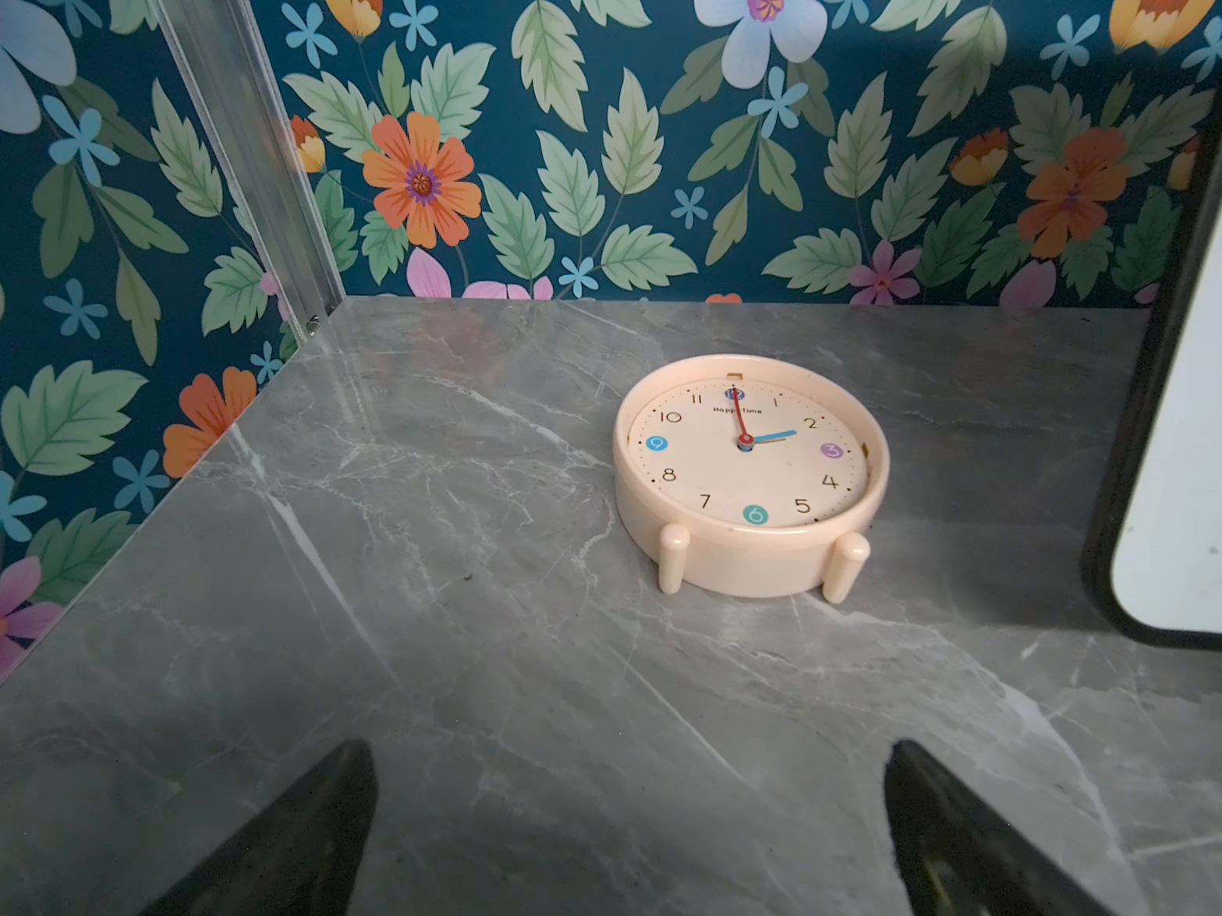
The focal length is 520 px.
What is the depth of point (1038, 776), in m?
0.172
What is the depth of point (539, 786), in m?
0.169
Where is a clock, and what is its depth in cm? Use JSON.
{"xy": [748, 479], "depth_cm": 22.8}
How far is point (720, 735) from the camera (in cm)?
18.1
